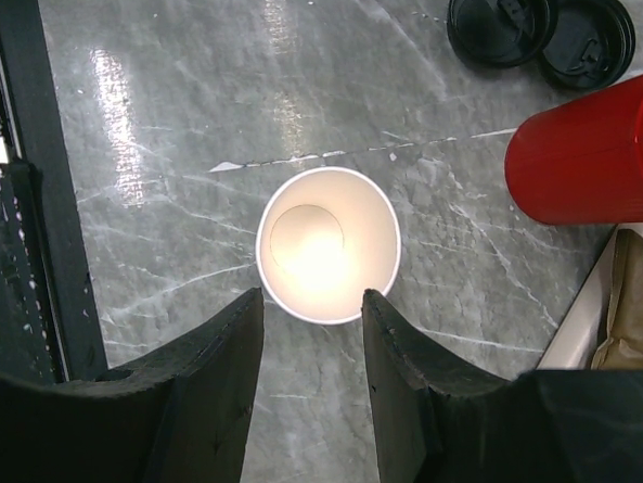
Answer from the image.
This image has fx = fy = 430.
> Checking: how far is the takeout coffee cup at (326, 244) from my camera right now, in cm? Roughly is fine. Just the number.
35
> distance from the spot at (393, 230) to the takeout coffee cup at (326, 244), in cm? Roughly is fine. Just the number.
10
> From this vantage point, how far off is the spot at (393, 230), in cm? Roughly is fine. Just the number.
26
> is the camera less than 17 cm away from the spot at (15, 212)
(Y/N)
N
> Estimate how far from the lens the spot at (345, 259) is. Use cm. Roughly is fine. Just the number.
35
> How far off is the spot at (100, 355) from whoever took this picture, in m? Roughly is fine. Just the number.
0.33
